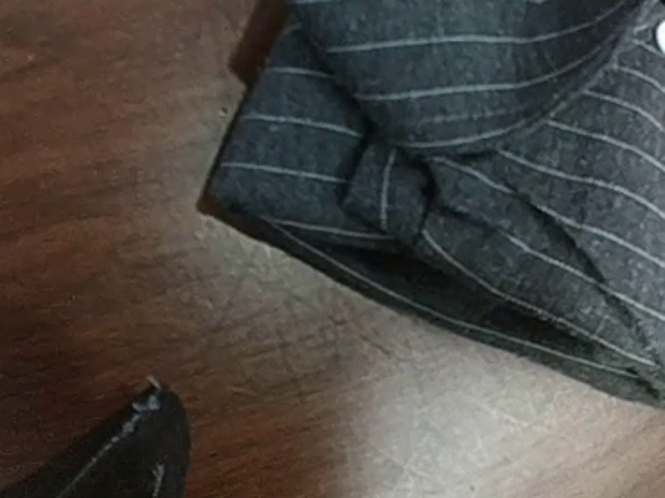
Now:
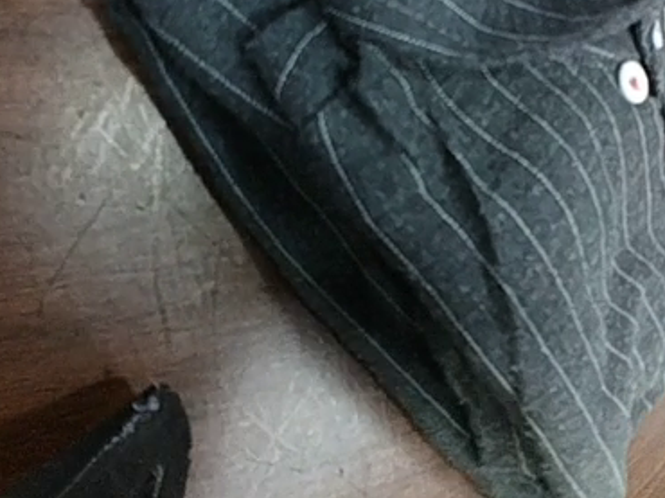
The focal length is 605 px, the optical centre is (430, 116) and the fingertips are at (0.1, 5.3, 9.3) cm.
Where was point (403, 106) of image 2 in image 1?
[484, 192]
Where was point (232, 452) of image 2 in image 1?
[371, 485]
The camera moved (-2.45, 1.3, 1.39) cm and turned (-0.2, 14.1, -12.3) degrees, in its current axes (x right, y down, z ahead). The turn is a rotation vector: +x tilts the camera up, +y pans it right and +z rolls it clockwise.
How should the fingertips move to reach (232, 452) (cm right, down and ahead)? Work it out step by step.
In image 1: (371, 485)
Lens distortion: large, but it has little effect on this depth
With the camera's turn undone = (371, 485) rotated by (0.2, -14.1, 12.3) degrees = (130, 470)
Disparity in x = 130 − 232 = -102 px
Pixels from centre = 130 − 430 = -300 px
Depth = (focal length × move right − pixels from centre × move ahead) / disparity = (605 × (-2.45) − (-300) × 1.39) / (-102) = (-1482.25 − (-417)) / (-102) = -1065.25 / (-102) = 10.4 cm
Right of the camera ≈ -4.0 cm
Down from the camera ≈ 6.7 cm
Offset = (right, down, depth) − fingertips = (-4.0, 6.7, 10.4) − (0.1, 5.3, 9.3) = (-4.1, 1.4, 1.1) cm
Would closing now pinch that exact spot? maybe
